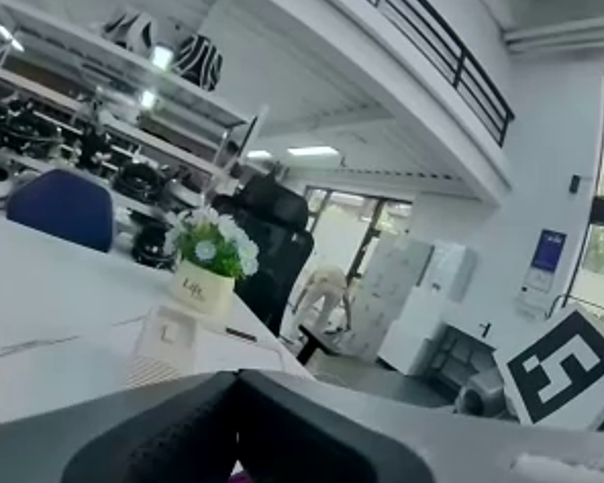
Q1. What's the camera's distance to the surface at (247, 343)?
A1. 1.1 feet

Q2. Checking: how far is the surface at (11, 347) from my camera right now?
A2. 0.7 feet

Q3. Tell me the distance between the camera and the surface at (490, 231).
A3. 11.9 feet

Q4. I want to know how far the surface at (396, 243) is from the camera.
A4. 14.3 feet

Q5. What's the camera depth reading for the surface at (431, 96)?
A5. 8.6 feet

Q6. Need depth of the surface at (498, 249) from the camera.
A6. 11.4 feet

Q7. Camera distance of the surface at (349, 190)?
A7. 17.0 feet

Q8. Find the distance between the surface at (349, 190) and the surface at (431, 96).
A8. 8.6 feet

